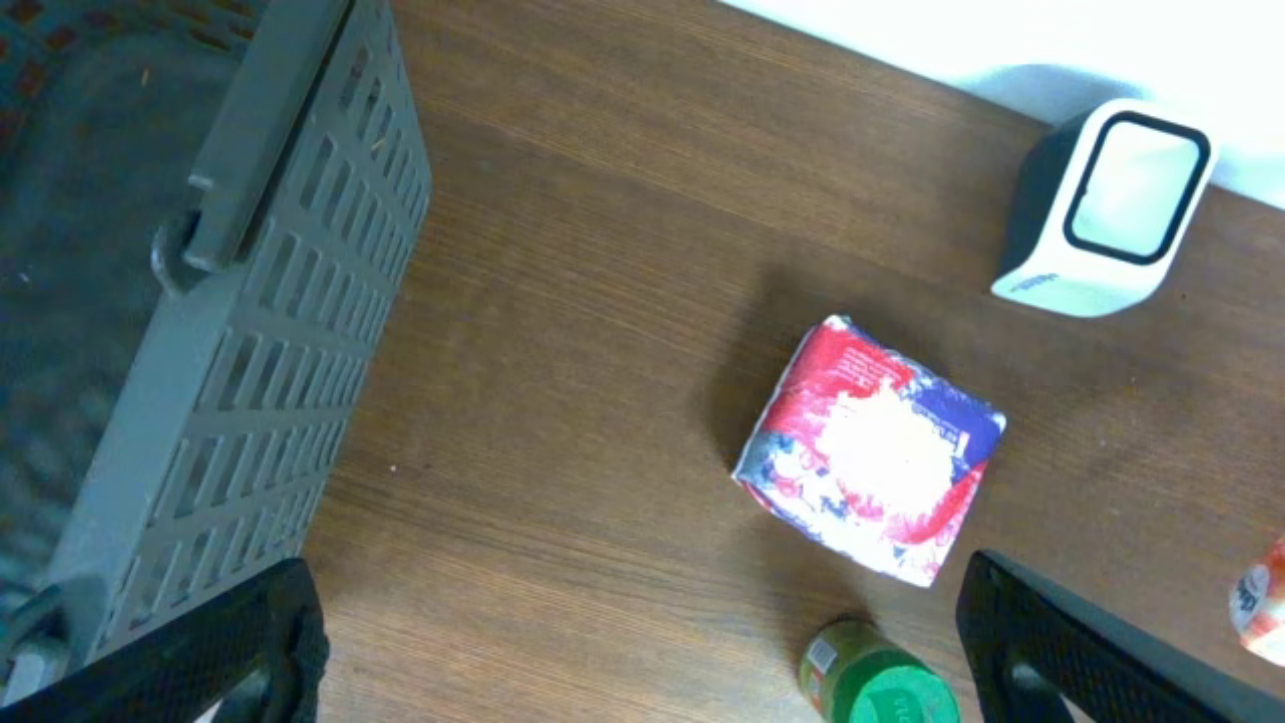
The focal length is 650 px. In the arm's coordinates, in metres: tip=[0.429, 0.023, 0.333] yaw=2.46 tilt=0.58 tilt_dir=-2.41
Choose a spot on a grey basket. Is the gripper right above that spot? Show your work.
Grey basket: pixel (215, 179)
Spot straight below the gripper: (591, 471)
Gap right in the picture ≈ -0.105 m
Gap up in the picture ≈ 0.088 m
Picture right, in the arm's axes = (cos(yaw), sin(yaw)) = (cos(2.46), sin(2.46)) = (-0.777, 0.630)
Picture up, in the arm's axes = (-sin(yaw), cos(yaw)) = (-0.630, -0.777)
Move = gap right × picture right + gap up × picture up = -0.105 × (-0.777, 0.630) + 0.088 × (-0.630, -0.777) = (0.026, -0.135) m
Target = tip + move = (0.429, 0.023) + (0.026, -0.135) = (0.455, -0.112) m
Distance to move = √(0.026² + (-0.135)²) = 0.137 m
Lined up (within 0.02 m)? 0.137 ≥ 0.02, so no
